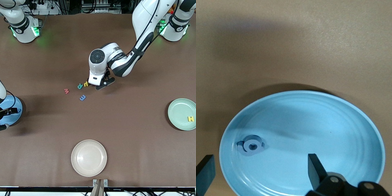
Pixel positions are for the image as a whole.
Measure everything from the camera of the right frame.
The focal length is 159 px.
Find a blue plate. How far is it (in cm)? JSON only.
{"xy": [311, 139], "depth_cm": 20.2}
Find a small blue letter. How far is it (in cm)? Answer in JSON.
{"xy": [252, 145], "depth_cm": 21.0}
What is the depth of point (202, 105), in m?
0.201
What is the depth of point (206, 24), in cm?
16.6
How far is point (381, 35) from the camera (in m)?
0.156
